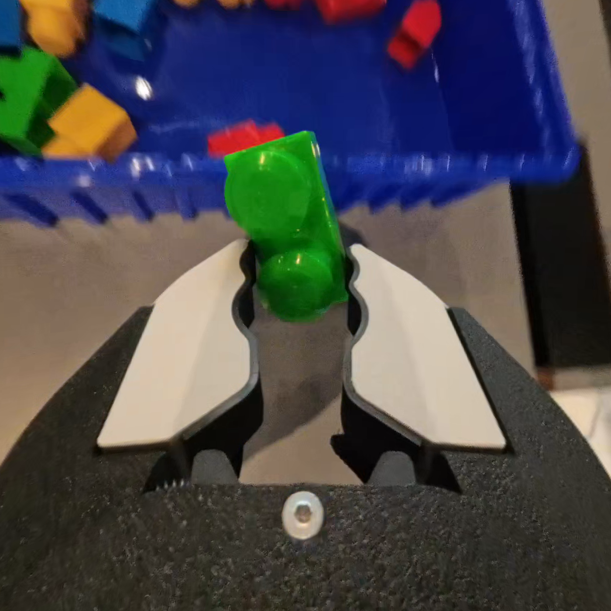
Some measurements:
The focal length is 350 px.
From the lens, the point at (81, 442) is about 6.4 cm away.
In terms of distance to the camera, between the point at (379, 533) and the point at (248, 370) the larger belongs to the point at (248, 370).
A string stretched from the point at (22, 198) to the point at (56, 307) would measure 7.8 cm.
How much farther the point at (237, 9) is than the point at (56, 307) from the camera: 4.5 cm.
